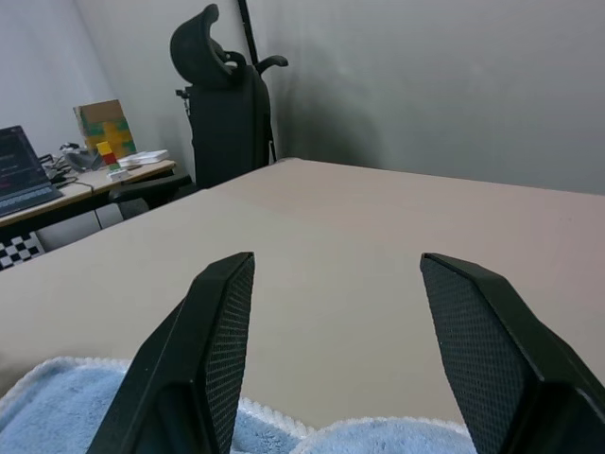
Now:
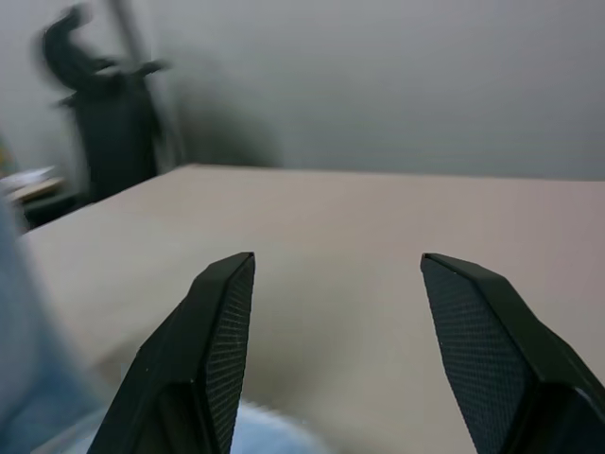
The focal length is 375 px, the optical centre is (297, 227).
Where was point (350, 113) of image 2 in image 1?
[464, 116]
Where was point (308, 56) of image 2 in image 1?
[425, 55]
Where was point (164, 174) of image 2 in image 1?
[270, 166]
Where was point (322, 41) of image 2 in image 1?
[442, 39]
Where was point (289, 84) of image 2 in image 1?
[400, 83]
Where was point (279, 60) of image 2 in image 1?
[392, 58]
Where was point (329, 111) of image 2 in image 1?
[440, 113]
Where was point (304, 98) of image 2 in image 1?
[415, 99]
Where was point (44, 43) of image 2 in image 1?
[176, 38]
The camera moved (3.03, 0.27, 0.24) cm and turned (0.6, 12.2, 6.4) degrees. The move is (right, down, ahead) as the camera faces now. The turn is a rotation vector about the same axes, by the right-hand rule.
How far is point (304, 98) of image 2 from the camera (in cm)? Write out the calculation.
Match in image 1: (415, 99)
Lens distortion: small
Without the rotation = (415, 99) rotated by (-0.6, -12.2, -6.4) degrees = (318, 101)
Parallax in x = 318 - 304 = 14 px
Pixels from centre = 318 - 297 = 21 px
Depth = (focal length * move right - pixels from centre * move ahead) / parallax = (375 * 3.03 - 21 * 0.24) / 14 = (1136.25 - 5.04) / 14 = 1131.21 / 14 = 80.8 cm
